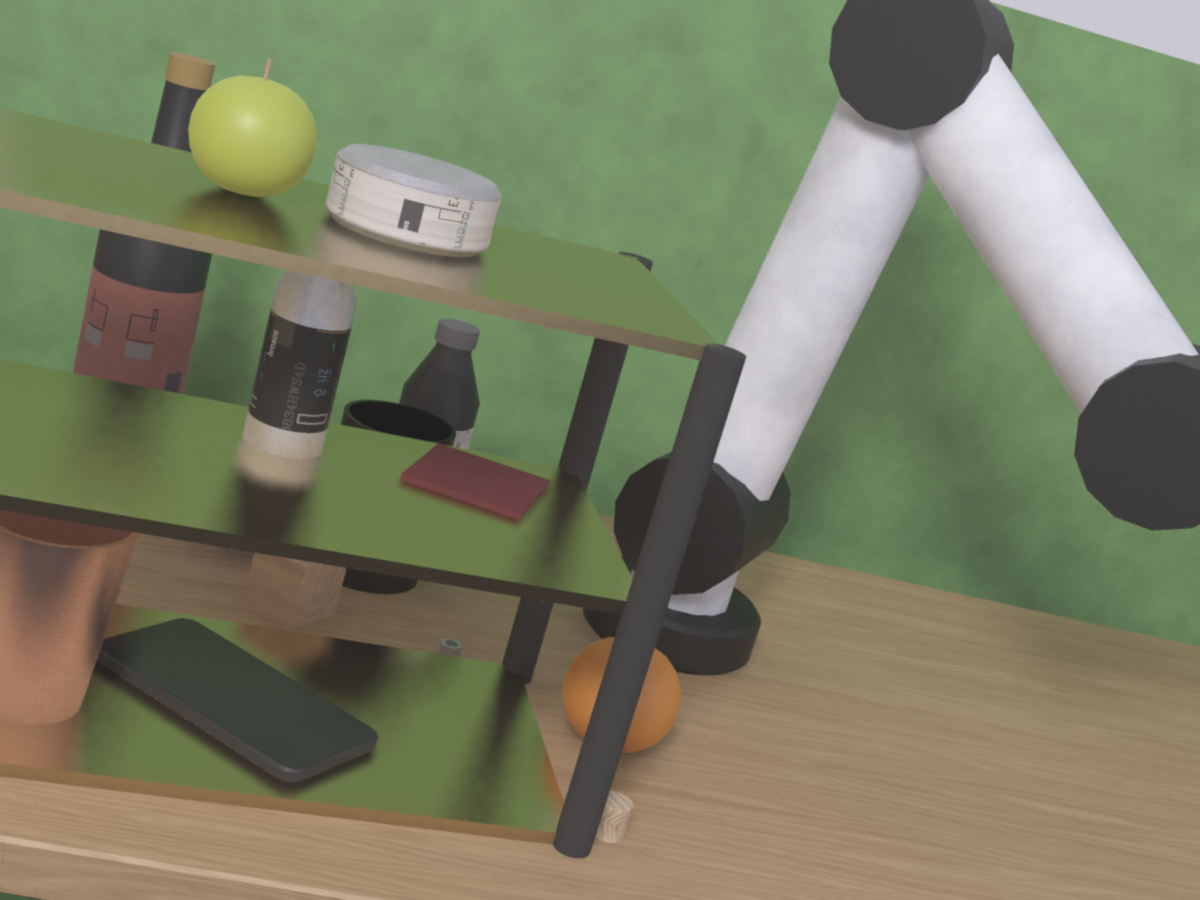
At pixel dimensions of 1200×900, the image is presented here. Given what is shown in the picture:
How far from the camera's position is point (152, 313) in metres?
1.071

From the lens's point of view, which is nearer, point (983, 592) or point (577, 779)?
point (577, 779)

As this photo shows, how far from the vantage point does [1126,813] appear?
1074 mm

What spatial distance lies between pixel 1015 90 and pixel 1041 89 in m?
0.463

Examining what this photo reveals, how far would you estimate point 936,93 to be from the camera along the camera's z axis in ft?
3.133

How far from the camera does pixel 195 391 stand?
4.583 feet

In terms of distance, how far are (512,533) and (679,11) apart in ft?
2.147

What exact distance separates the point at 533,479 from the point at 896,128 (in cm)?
30.8

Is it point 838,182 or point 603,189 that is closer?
point 838,182

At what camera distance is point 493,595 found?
112.7cm

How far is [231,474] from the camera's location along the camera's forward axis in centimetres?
81.2

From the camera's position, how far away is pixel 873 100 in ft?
3.185

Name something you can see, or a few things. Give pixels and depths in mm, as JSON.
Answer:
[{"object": "cup", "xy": [54, 611], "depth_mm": 770}, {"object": "nut", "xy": [450, 647], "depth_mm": 1012}]

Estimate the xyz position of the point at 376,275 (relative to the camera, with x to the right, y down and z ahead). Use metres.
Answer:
(-0.100, -0.078, 0.714)

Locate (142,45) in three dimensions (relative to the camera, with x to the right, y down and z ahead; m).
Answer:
(-0.372, -0.329, 1.298)

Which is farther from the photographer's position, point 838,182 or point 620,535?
point 620,535

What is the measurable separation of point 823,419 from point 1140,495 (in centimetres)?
59.5

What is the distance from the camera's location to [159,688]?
0.849m
